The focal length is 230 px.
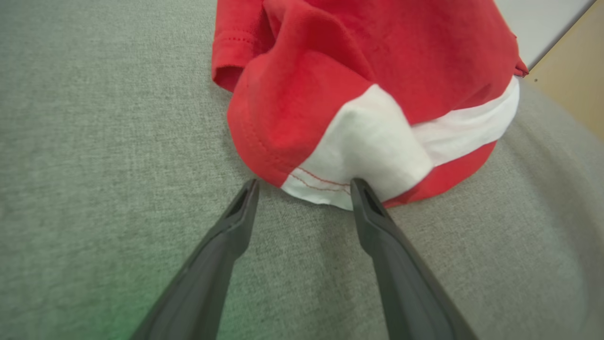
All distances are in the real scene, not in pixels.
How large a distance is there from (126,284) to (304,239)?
0.07 m

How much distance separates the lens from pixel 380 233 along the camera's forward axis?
0.07 metres

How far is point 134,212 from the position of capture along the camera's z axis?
0.284 feet

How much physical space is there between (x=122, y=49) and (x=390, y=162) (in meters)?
0.17

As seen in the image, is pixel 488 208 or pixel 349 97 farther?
pixel 488 208

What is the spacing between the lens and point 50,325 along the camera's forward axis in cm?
6.2

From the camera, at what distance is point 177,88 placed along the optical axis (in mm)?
129

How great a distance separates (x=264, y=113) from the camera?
0.290 feet

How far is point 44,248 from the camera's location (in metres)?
0.07

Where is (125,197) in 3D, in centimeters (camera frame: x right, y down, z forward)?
(-6.8, 1.3, 8.9)

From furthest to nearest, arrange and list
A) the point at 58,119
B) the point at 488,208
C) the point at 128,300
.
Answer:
the point at 488,208 → the point at 58,119 → the point at 128,300

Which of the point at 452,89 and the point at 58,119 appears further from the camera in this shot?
the point at 452,89

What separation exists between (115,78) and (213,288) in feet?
0.41

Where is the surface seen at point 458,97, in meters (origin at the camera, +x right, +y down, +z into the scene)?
(0.091, -0.038, 0.129)

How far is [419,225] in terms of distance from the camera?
127mm

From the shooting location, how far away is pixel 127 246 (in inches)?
3.15

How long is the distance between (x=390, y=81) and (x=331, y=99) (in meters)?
0.06

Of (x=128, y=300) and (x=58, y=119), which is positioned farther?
(x=58, y=119)

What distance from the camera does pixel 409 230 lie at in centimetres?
12.3

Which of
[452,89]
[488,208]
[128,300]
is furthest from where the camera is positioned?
[488,208]

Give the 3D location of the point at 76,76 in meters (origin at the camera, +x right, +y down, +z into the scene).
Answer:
(-0.116, -0.046, 0.114)

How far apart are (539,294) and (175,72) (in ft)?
0.83

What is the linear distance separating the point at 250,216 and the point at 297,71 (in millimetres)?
59
